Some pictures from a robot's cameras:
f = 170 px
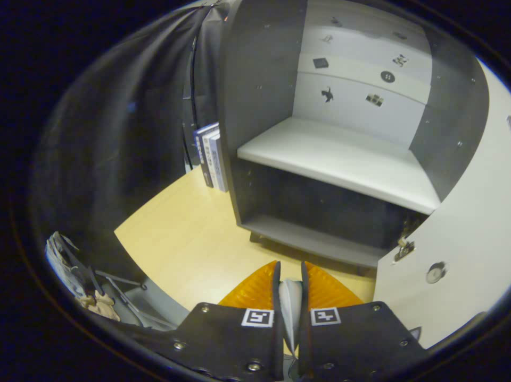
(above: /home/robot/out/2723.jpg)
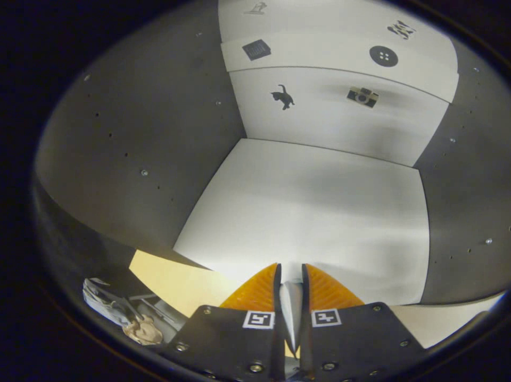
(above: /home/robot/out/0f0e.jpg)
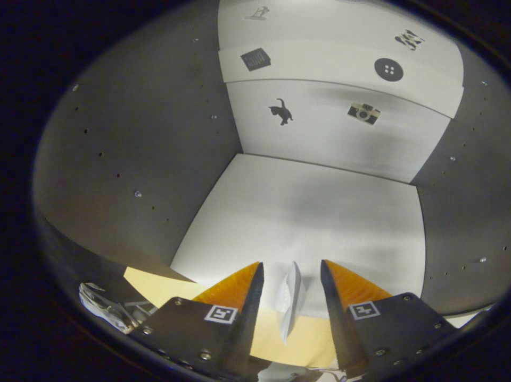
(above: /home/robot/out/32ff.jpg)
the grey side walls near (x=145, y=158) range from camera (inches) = 5.9
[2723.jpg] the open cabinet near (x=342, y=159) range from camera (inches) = 9.6
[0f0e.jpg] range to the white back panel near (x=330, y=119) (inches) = 9.4
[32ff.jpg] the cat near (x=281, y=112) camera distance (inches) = 9.6
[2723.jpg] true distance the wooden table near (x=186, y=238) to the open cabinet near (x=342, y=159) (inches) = 19.0
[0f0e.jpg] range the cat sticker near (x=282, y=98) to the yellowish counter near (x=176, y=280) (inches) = 25.7
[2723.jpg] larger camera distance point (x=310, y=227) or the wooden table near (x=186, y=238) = wooden table near (x=186, y=238)
